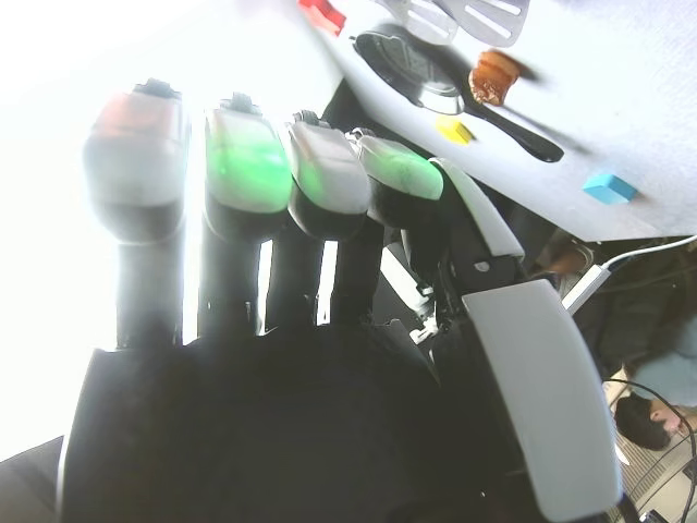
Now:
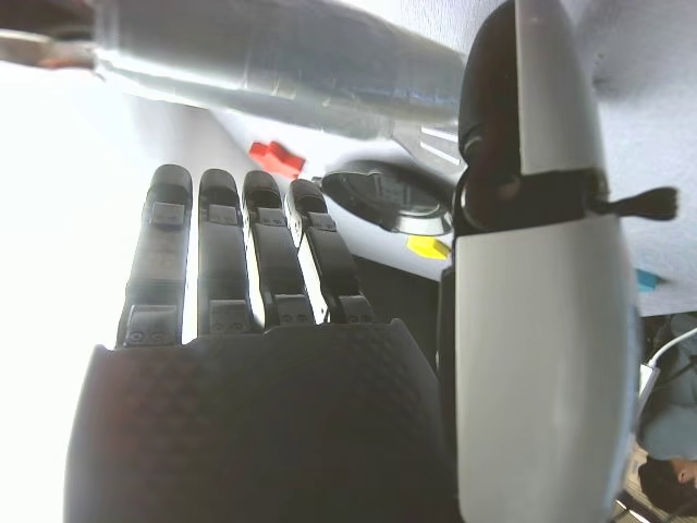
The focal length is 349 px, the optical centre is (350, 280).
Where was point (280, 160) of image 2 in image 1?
[323, 14]
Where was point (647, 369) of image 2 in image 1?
[597, 270]
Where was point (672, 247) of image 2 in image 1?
[639, 157]
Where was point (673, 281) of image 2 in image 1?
[649, 198]
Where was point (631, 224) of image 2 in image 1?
[604, 126]
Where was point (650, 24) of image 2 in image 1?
out of view
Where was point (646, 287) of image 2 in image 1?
[622, 197]
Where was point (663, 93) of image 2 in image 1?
out of view
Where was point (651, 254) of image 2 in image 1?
[626, 162]
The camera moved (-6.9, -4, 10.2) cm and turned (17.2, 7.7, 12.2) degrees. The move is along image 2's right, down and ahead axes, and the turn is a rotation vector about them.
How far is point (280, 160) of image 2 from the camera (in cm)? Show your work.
Same point in image 1: (323, 14)
Lens distortion: too large to triangulate
Estimated depth ≈ 40.1 cm
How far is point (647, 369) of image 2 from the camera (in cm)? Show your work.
Same point in image 1: (597, 270)
Lens distortion: too large to triangulate
Estimated depth ≈ 37.8 cm
